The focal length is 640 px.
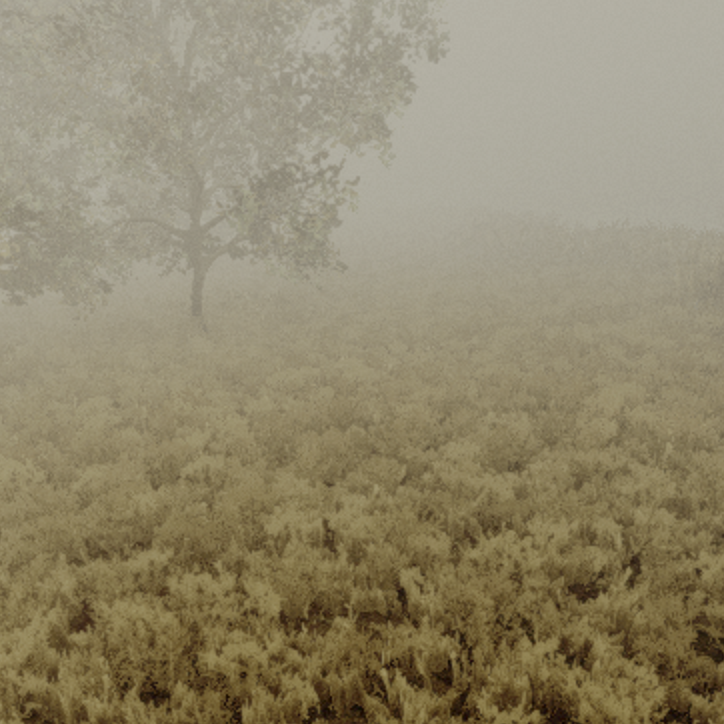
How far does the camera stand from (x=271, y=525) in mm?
6786

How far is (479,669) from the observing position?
16.0 feet

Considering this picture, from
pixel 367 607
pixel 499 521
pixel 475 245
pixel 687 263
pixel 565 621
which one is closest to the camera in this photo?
pixel 565 621

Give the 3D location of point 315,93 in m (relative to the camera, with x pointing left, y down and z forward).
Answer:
(1.26, -6.36, 16.27)

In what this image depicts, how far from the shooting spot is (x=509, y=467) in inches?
372

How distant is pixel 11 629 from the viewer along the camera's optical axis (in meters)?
4.91

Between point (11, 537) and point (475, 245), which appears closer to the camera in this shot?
point (11, 537)

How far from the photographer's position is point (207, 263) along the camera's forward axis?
17.3m

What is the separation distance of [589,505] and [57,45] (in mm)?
11613

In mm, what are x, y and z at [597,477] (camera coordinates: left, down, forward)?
(-2776, 1440, 8140)

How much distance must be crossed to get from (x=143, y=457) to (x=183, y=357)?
6.41 m

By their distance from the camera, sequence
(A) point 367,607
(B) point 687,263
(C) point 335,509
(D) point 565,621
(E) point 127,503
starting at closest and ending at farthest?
(D) point 565,621, (A) point 367,607, (E) point 127,503, (C) point 335,509, (B) point 687,263

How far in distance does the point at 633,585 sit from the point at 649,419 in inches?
143

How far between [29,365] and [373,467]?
895 cm

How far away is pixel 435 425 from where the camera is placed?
34.6ft

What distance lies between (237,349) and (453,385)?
539 cm

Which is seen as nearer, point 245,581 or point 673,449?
point 245,581

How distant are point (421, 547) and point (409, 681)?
156 centimetres

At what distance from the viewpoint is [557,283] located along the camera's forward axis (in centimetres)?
2395

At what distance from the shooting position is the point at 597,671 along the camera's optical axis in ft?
16.2

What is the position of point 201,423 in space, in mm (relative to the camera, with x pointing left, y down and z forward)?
(2638, 1007, 10082)

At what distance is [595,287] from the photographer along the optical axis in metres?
22.8

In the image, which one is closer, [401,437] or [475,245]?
[401,437]
